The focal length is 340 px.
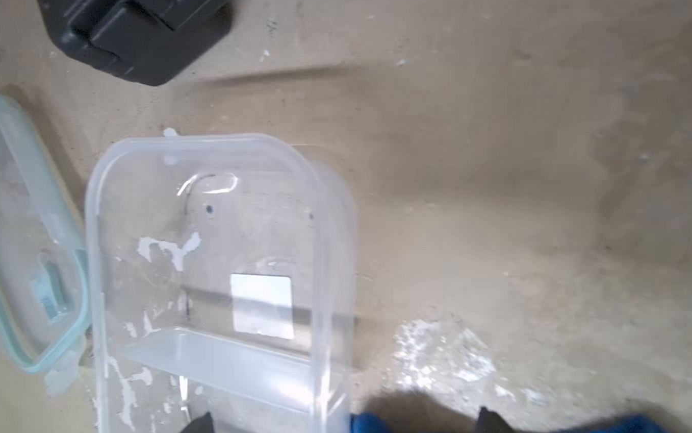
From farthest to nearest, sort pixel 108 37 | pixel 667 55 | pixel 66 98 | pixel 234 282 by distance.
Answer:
1. pixel 66 98
2. pixel 234 282
3. pixel 108 37
4. pixel 667 55

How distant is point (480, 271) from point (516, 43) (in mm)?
94

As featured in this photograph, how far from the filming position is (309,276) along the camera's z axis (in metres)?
0.196

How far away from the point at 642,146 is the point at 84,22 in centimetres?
24.6

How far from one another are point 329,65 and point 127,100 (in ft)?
0.511

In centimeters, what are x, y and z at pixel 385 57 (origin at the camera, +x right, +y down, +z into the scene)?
(2.0, -7.3, 17.5)

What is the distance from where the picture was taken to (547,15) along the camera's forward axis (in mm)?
149

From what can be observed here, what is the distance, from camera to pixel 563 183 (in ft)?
0.488

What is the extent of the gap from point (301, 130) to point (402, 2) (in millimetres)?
76

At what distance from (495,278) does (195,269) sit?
0.185 meters

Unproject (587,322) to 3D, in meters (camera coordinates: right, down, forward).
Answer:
(0.104, 0.043, 0.147)

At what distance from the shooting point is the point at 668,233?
0.446 feet

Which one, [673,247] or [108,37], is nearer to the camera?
[673,247]

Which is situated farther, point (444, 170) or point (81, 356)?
point (81, 356)

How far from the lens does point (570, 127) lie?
0.147m

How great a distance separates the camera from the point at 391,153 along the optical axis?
0.176 metres

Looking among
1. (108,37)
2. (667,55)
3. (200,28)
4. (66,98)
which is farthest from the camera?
(66,98)

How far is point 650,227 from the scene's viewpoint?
0.453 ft

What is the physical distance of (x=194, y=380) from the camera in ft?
0.753

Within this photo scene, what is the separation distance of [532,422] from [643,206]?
0.100m

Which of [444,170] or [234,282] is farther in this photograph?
[234,282]

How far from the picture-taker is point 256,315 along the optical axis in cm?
21.1

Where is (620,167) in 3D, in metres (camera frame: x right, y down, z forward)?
(0.111, -0.018, 0.141)
